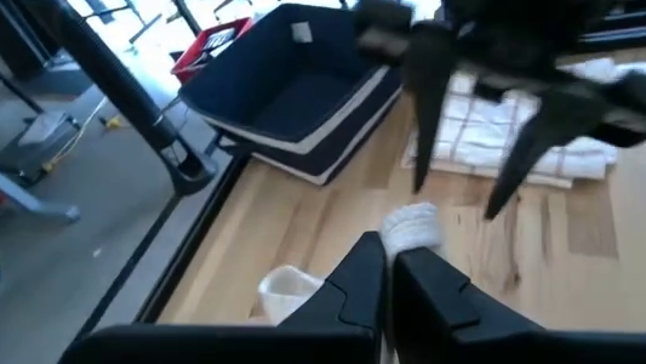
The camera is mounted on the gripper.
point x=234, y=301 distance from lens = 51.8 centimeters
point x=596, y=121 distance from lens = 20.5 centimeters
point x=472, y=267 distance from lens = 43.2 centimeters
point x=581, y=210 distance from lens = 43.1 centimeters
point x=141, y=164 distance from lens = 247.5 centimeters
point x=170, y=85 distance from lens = 298.9 centimeters
